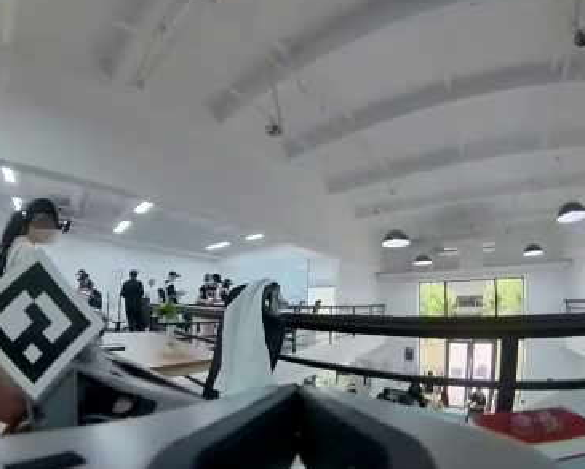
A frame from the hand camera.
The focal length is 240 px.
distance camera point x=483, y=112
Use m.
approximately 2.78 metres

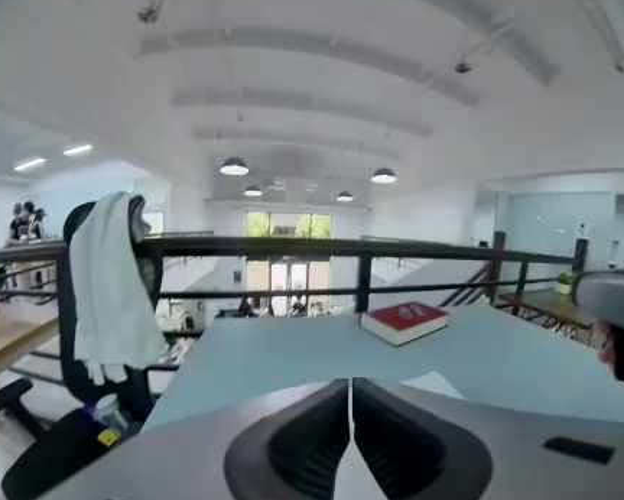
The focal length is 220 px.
distance camera point x=361, y=292
Use m.
approximately 0.99 metres

